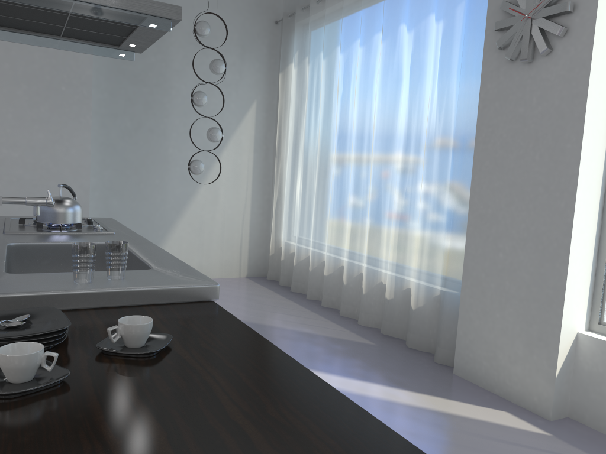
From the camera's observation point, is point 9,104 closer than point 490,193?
No

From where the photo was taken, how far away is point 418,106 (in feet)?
13.3

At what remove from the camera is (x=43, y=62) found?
438cm

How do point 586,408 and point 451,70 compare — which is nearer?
point 586,408

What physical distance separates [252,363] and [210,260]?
202 inches

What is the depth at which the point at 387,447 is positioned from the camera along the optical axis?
0.84m

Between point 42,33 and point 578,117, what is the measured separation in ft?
10.3

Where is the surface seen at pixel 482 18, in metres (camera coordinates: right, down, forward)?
(1.19, -1.39, 3.48)

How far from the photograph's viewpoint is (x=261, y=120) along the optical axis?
630cm

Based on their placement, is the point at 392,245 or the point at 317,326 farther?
the point at 317,326

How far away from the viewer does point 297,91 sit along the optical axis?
5.73 metres

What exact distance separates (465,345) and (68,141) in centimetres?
362

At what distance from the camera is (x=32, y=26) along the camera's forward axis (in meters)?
3.04

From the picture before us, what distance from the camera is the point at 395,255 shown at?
13.8 feet

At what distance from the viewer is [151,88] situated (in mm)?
5646

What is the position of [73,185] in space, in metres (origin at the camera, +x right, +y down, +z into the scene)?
(-2.01, -0.37, 4.59)

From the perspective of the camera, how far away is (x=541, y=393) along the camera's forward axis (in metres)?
2.99

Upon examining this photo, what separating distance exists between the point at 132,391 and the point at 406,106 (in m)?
3.54

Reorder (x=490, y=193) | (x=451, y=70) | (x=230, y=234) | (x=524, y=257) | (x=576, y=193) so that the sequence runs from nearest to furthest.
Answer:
(x=576, y=193) < (x=524, y=257) < (x=490, y=193) < (x=451, y=70) < (x=230, y=234)

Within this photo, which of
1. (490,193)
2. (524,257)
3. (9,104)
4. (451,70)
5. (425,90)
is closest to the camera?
(524,257)

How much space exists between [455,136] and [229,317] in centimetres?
263

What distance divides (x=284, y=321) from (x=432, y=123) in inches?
81.6

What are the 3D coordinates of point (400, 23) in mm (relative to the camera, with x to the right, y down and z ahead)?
(794, -1659, 4282)
